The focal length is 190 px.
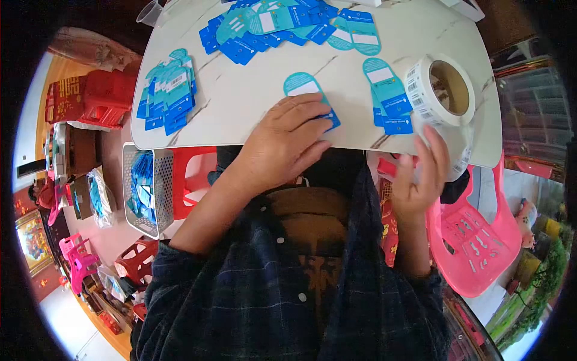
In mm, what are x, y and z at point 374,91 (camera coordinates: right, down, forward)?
(108, -130, 218)

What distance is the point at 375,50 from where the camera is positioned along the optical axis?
0.675ft

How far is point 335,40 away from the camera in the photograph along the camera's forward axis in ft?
0.682

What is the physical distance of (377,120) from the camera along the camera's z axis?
0.740ft

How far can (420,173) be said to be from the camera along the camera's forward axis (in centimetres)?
18.5

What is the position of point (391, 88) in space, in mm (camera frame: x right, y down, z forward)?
(136, -138, 215)

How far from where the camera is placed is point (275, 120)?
19.7 cm

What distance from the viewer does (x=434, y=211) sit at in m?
0.449

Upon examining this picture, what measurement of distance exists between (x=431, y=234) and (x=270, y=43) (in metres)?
0.662

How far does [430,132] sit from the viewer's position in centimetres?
17.9

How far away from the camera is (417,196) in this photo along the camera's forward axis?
0.199 metres

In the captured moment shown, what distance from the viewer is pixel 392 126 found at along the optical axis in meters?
0.224

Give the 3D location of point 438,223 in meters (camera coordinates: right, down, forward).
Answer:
(0.462, 0.127, 0.464)
